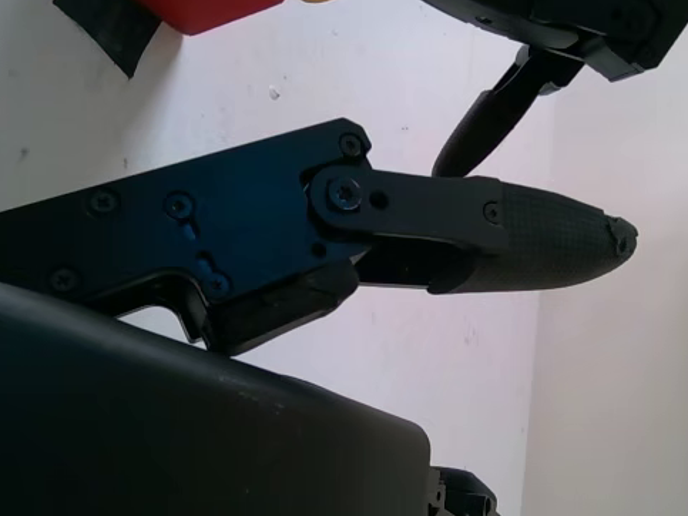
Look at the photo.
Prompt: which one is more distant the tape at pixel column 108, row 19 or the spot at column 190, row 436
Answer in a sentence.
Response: In this photo, of the tape at pixel column 108, row 19 and the spot at column 190, row 436, the more distant one is the tape at pixel column 108, row 19.

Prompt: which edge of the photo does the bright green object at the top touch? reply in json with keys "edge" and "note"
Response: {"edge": "top", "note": "the object there is red, not green"}

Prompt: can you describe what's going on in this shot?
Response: black mechanical gripper parts with screws and textured tips reach across a pale, slightly marked surface. a bit of something red and a dark flap show at the top left, and a big dark rounded part fills the bottom left.

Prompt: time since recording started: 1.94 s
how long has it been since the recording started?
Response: 1.94 s

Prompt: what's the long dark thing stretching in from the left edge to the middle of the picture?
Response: a black robot finger

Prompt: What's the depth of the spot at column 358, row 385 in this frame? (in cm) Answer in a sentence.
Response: The z-distance from the camera to the spot at column 358, row 385 is 27.9 cm.

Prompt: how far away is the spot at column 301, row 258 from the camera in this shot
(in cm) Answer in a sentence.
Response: From the viewpoint of this photo, the spot at column 301, row 258 is 8.4 cm away.

